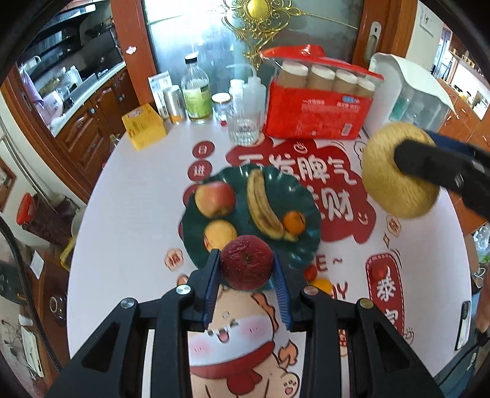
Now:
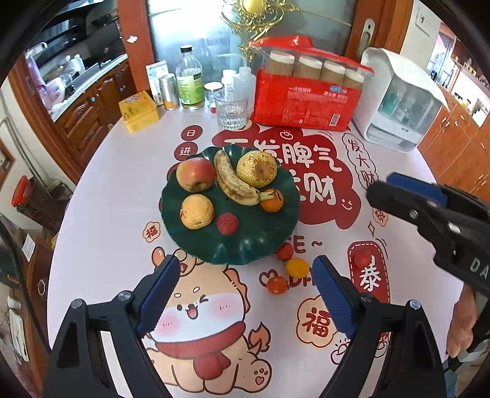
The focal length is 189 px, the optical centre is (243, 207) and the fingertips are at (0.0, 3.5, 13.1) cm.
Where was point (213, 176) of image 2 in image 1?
[233, 200]
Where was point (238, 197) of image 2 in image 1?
[261, 222]
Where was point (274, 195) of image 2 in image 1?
[297, 217]
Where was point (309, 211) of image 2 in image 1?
[328, 228]
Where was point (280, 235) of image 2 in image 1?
[305, 258]
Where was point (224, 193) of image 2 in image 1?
[246, 218]
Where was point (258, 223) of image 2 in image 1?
[282, 246]
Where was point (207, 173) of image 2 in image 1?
[227, 198]
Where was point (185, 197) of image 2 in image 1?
[206, 223]
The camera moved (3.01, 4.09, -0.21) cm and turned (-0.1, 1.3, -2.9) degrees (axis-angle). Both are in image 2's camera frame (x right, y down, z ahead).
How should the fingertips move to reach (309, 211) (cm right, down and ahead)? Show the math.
In image 1: (328, 228)
Lens distortion: too large to triangulate
Estimated depth: about 33.8 cm
Right of the camera: about 12.2 cm
Down from the camera: about 0.7 cm
From the fingertips = (right, down, depth) - fingertips = (12.2, 0.7, 33.8) - (0.0, 3.5, 13.1) = (12.2, -2.8, 20.7) cm
Between the fingers? no
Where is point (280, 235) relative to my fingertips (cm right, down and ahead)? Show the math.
In image 1: (305, 258)
Lens distortion: too large to triangulate
Estimated depth: about 28.9 cm
Right of the camera = (x - centre x) * depth / focal length = (280 - 243) * 28.9 / 189 = 5.7 cm
Down from the camera = (y - centre y) * depth / focal length = (235 - 207) * 28.9 / 189 = 4.3 cm
From the fingertips = (right, down, depth) - fingertips = (5.7, 4.3, 28.9) - (0.0, 3.5, 13.1) = (5.7, 0.8, 15.8) cm
Between the fingers? no
